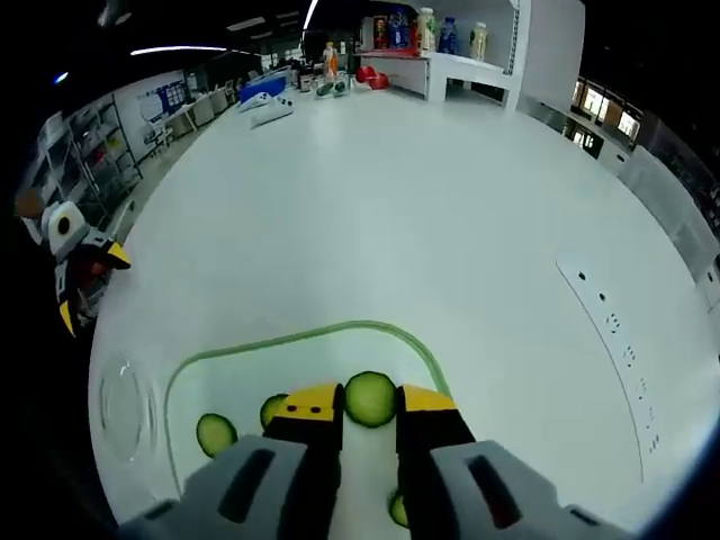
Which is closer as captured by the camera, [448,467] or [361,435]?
[448,467]

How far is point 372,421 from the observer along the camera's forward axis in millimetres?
106

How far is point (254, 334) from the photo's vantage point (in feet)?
0.496

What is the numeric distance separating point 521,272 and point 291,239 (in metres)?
0.209

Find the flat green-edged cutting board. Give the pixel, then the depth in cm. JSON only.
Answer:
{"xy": [296, 341], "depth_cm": 14.5}

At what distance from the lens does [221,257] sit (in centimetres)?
19.8

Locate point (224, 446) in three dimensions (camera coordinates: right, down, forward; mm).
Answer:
(-90, 106, 92)

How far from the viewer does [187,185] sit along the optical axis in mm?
311

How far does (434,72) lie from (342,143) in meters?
0.455

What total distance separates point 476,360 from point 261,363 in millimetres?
140

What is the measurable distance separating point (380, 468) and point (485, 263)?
17.2cm

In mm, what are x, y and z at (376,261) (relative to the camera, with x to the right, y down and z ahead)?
(3, -7, 190)

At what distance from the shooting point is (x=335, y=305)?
0.544 ft

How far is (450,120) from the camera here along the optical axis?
1.417ft

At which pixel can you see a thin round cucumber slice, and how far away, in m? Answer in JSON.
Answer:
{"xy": [370, 397], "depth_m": 0.106}

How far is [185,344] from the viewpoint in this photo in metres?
0.143

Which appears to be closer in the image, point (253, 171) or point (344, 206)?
point (344, 206)

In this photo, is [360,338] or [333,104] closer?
[360,338]

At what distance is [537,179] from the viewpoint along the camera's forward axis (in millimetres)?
286
